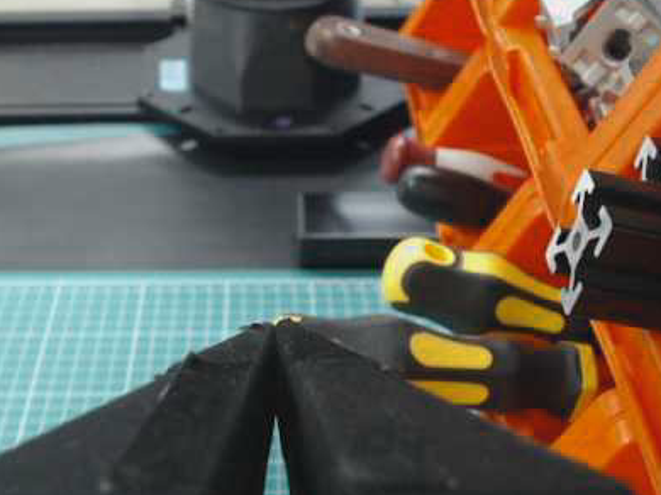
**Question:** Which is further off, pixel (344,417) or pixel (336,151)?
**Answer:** pixel (336,151)

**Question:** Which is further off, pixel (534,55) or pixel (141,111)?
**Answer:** pixel (141,111)

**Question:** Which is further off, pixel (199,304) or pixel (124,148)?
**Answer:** pixel (124,148)

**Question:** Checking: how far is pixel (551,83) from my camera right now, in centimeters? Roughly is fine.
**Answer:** 29 cm

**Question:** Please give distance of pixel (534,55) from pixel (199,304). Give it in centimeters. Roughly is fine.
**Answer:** 33 cm

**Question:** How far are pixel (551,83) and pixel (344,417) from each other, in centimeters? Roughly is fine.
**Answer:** 20 cm

